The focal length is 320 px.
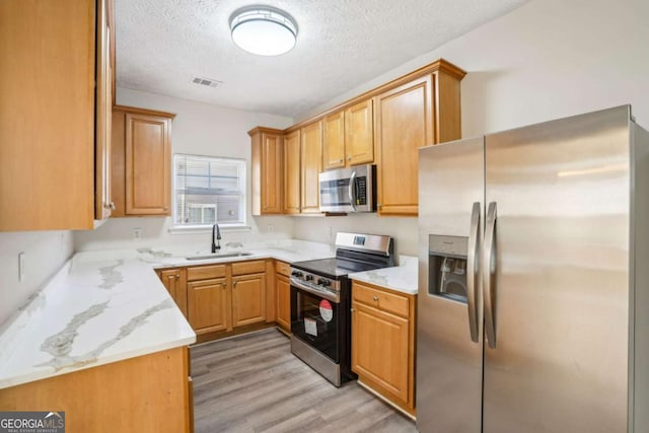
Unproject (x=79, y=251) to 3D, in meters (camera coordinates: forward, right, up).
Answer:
(3.24, -2.52, -0.37)

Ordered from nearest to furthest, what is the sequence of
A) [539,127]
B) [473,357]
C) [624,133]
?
[624,133] < [539,127] < [473,357]

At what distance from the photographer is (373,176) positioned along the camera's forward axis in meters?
2.77

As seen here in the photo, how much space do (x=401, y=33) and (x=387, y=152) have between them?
2.92 ft

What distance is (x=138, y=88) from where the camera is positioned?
11.3 ft

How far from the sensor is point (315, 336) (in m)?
2.81

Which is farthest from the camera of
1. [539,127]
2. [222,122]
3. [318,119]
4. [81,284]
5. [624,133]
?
[222,122]

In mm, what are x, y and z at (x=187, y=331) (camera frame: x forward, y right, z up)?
(1400, -610, -509)

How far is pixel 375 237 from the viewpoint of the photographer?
120 inches

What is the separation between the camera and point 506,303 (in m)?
1.52

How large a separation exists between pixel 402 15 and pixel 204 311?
3.22 metres

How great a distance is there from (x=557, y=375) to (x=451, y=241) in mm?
744

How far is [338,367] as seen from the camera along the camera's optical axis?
101 inches

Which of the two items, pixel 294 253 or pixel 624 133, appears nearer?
pixel 624 133

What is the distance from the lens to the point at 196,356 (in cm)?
312

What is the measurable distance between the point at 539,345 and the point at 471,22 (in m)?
2.16

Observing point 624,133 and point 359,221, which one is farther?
point 359,221

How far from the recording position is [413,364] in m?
2.09

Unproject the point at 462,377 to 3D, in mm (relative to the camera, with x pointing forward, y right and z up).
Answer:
(1723, 757, -881)

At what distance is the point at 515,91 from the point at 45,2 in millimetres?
2491

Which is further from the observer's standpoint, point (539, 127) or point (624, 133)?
point (539, 127)

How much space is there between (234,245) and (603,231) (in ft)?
12.1

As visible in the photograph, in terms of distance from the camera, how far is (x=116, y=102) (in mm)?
3309
